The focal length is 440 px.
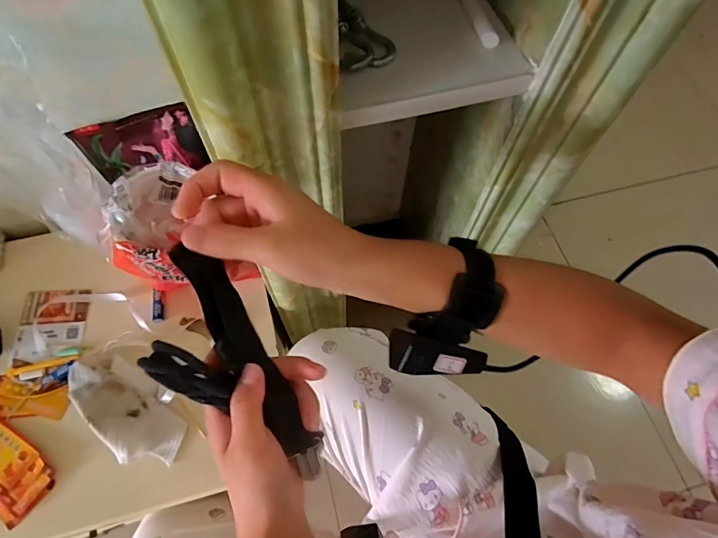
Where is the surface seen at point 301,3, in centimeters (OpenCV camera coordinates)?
(-3.1, -14.4, 23.5)

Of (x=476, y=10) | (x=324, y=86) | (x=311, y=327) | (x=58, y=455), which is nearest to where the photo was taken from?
(x=324, y=86)

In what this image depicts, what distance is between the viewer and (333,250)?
264mm

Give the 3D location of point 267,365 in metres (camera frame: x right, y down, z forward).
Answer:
(-0.062, 0.065, 0.296)

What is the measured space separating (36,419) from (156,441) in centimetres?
15.2

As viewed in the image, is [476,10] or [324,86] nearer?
[324,86]

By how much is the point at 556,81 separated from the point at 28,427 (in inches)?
26.14

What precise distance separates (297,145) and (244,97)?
0.217 ft

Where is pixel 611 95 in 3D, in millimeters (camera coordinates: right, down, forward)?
(212, -146, 365)

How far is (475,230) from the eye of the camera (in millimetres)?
553

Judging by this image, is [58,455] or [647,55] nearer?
[647,55]

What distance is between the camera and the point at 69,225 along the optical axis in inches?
20.83

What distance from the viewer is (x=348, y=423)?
49.7cm

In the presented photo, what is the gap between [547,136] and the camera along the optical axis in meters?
0.416

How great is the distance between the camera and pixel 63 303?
0.580 meters

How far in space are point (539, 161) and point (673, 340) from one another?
9.16 inches

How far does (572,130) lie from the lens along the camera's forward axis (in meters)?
0.407

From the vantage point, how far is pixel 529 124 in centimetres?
38.6

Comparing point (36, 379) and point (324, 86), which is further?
point (36, 379)

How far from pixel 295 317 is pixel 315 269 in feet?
1.274

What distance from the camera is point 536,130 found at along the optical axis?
0.397 metres

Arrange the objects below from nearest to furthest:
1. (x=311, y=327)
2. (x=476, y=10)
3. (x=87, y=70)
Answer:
(x=476, y=10) < (x=87, y=70) < (x=311, y=327)
